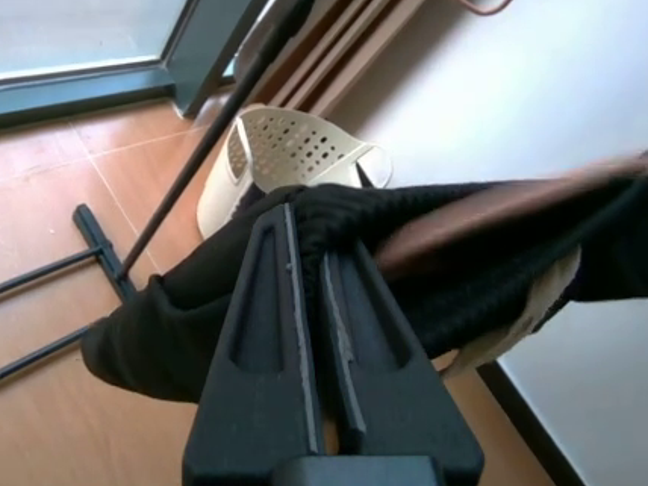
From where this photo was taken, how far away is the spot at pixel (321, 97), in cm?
That's 151.0 cm.
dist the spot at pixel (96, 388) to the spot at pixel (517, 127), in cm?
Best guess: 125.2 cm.
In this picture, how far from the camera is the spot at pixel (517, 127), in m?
Looks like 1.418 m.
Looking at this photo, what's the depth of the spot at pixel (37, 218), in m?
Estimated at 1.065 m.
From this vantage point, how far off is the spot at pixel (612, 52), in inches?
I'd say 48.6 in.
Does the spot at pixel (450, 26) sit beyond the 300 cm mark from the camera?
No.
